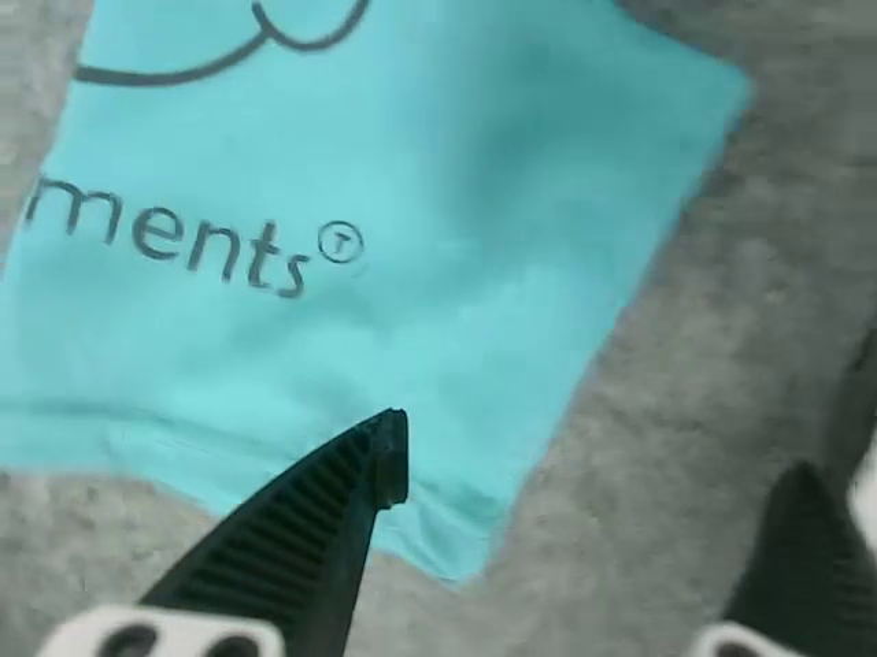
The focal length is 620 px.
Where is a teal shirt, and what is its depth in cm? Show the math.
Location: (413, 205)
Edge pixels: (42, 167), (619, 312)
Span in the image = sqrt((619 - 42)**2 + (312 - 167)**2) = 595 px
Physical span ~ 16.7 cm
Distance = focal length * physical span / span in the image = 620 * 16.7 / 595 = 17.4 cm
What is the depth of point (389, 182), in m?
0.169
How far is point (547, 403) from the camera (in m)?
0.193
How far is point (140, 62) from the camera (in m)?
0.160
